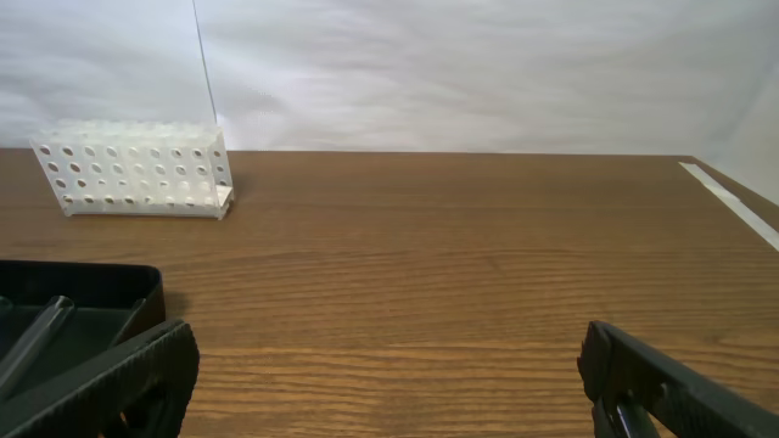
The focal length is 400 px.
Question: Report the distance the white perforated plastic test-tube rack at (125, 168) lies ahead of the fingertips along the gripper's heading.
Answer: Approx. 12.8 inches

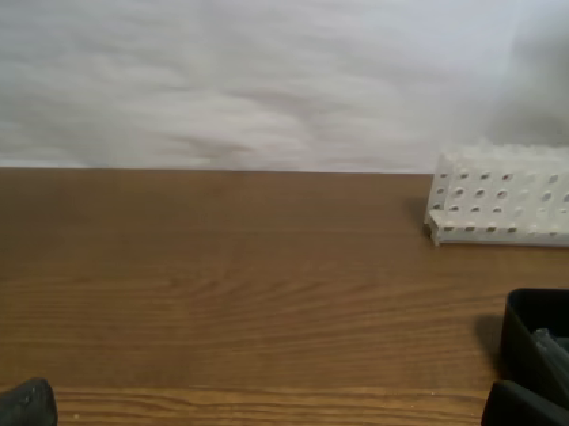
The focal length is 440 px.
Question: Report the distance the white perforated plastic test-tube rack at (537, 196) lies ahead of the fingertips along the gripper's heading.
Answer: Approx. 14.3 inches

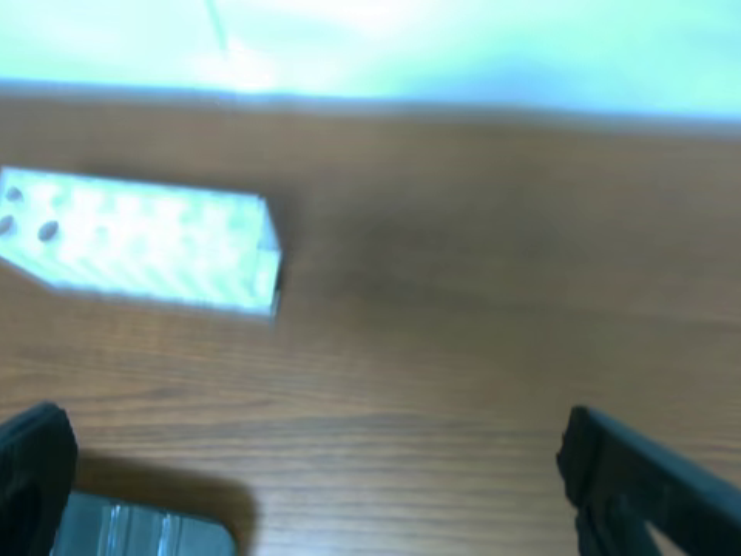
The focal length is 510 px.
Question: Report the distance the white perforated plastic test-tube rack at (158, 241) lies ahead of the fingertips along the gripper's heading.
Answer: Approx. 8.3 inches

